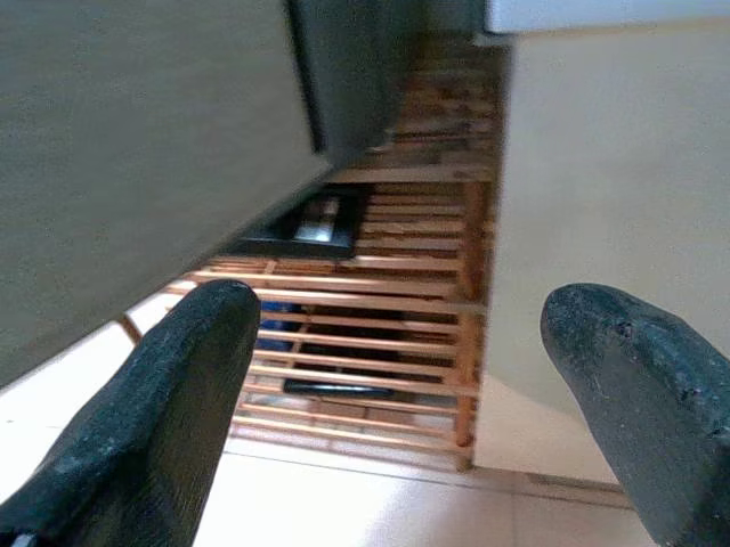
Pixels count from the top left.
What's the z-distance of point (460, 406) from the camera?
77.1 centimeters
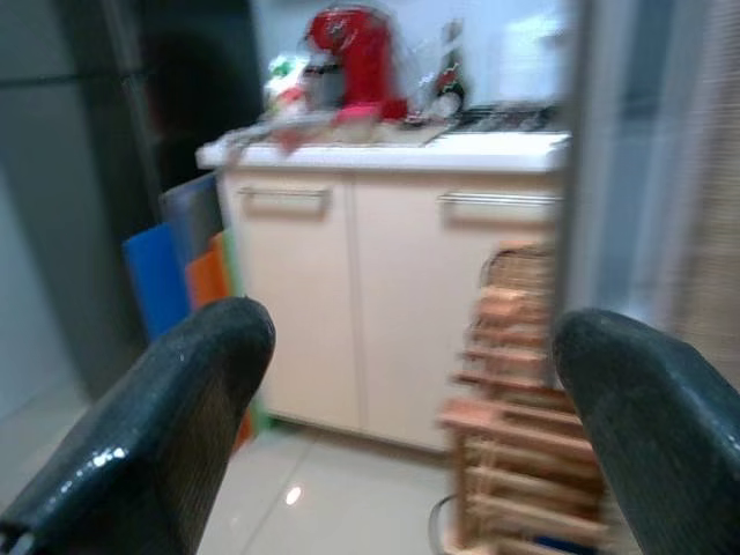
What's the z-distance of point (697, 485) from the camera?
6.1 centimeters
